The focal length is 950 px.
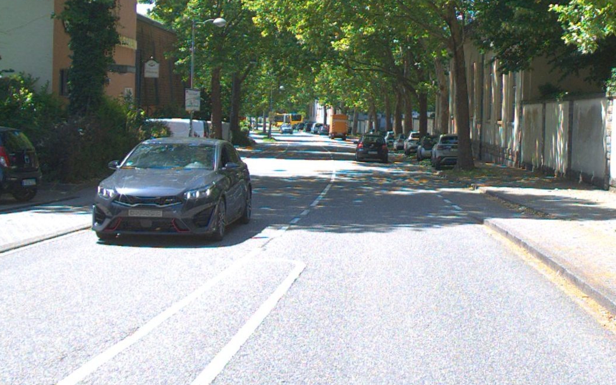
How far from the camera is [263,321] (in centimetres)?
803

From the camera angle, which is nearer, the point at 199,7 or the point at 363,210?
the point at 363,210

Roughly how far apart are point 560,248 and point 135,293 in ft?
19.3

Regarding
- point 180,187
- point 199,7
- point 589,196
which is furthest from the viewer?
point 199,7

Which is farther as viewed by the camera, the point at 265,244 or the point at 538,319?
the point at 265,244

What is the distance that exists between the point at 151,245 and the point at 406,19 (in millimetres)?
24457

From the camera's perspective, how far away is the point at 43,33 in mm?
32529

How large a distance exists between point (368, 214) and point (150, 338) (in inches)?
463

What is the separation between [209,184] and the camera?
557 inches

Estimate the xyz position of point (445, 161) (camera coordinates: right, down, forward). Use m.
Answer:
(6.20, -1.31, 42.47)

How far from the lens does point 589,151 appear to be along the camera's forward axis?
94.5 feet

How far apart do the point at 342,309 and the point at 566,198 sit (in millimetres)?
15296

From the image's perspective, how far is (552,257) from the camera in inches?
450

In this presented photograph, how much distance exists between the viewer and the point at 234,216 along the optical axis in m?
15.1

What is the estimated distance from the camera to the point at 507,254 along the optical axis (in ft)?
41.6

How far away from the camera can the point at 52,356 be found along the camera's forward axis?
671cm

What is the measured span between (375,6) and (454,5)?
12.4 ft

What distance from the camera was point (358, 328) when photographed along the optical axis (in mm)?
7695

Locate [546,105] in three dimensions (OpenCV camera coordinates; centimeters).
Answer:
(936, -326, 3672)

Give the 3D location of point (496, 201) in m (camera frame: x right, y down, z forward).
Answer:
(4.60, 0.22, 23.02)

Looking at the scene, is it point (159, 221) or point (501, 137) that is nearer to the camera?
point (159, 221)

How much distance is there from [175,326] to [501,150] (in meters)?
41.4

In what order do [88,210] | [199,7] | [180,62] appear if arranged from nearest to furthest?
[88,210], [199,7], [180,62]
